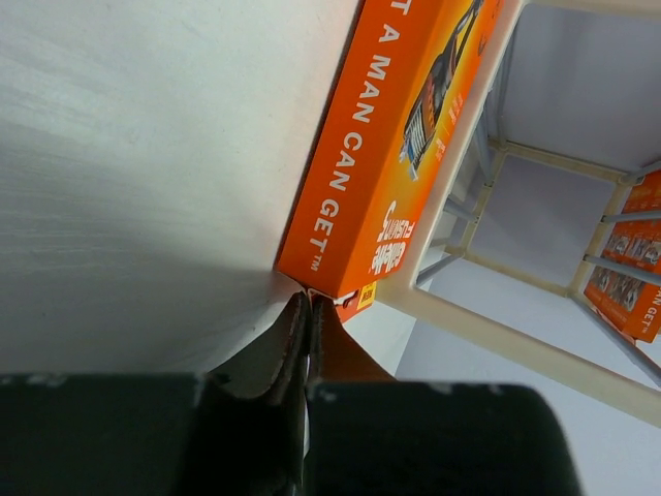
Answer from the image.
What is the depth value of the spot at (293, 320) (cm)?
11.1 cm
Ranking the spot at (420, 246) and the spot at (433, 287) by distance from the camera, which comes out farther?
the spot at (433, 287)
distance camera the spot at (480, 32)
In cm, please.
17.2 cm
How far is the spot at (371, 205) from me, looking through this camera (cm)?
12.8 cm
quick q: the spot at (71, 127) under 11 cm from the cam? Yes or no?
yes
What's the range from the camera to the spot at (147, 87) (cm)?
7.2 cm
